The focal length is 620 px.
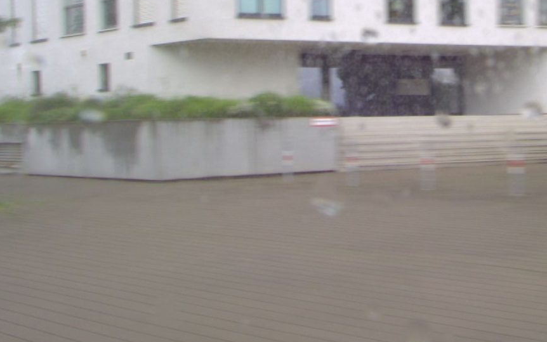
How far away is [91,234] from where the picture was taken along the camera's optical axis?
9091 mm

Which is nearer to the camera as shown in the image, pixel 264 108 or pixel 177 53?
pixel 264 108

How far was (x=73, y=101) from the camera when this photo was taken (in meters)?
18.9

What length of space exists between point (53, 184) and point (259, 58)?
24.3 ft

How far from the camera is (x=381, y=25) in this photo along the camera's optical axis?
61.7 ft

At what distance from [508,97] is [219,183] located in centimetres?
1228

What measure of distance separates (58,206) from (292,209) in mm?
4628

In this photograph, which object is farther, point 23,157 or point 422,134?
point 23,157

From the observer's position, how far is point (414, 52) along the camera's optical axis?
22.1 metres

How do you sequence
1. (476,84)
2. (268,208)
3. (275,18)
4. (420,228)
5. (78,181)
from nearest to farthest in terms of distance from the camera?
(420,228), (268,208), (78,181), (275,18), (476,84)

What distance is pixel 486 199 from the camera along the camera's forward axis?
1019 centimetres

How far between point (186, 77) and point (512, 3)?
10958 mm

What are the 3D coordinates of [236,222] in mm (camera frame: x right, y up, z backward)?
(-503, -713, -9332)

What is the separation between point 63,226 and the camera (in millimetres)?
10071

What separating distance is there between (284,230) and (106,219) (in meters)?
3.28

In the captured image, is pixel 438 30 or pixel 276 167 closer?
pixel 276 167

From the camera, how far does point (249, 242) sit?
7873mm

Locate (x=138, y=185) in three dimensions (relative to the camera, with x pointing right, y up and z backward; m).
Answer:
(-3.00, -0.30, -15.09)

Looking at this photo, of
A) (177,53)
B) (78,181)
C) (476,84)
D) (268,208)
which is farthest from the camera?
(476,84)

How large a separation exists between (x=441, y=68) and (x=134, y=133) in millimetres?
14284

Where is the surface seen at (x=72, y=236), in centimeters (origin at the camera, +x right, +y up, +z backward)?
(-268, -84, -922)

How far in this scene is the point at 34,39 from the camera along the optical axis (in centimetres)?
2422

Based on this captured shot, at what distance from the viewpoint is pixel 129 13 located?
20.6 m
